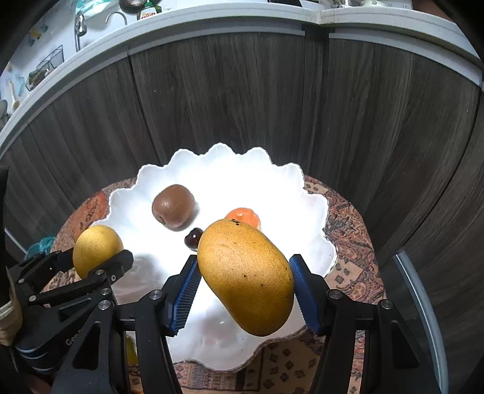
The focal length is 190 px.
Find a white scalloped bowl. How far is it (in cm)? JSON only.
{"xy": [224, 181], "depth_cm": 27.7}
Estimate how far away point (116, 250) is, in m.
0.14
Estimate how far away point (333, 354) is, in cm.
4.1
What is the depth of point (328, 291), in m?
0.07
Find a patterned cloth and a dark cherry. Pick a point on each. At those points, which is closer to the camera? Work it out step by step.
Patterned cloth: at (283, 367), depth ~ 13.1 cm
Dark cherry: at (192, 240), depth ~ 21.3 cm
Comparison: 13.1 < 21.3
Answer: patterned cloth
